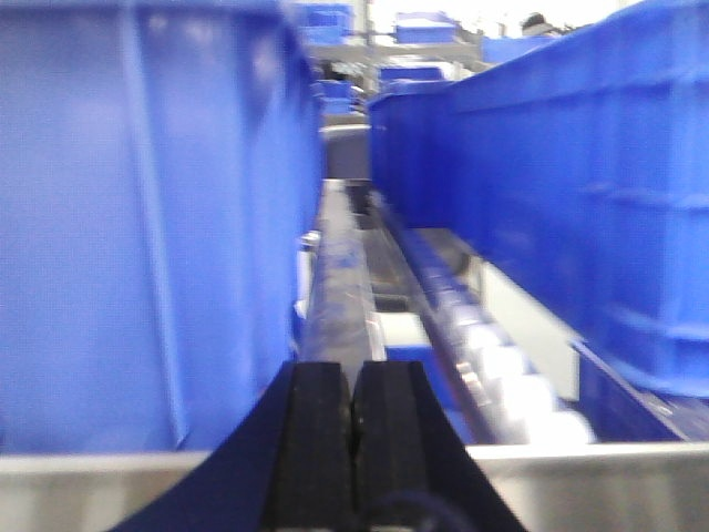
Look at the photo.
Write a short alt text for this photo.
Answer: A dark two-fingered gripper points down a gap between large blue plastic bins on a metal rack.
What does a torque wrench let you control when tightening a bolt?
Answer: How much turning force is applied
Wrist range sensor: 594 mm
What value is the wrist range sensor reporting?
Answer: 594 mm
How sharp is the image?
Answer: The image is soft and blurry, with a very bright background at the top.
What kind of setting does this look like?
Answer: A storage rack with metal rails
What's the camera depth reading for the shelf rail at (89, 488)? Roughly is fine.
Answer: Approximately 17 cm.
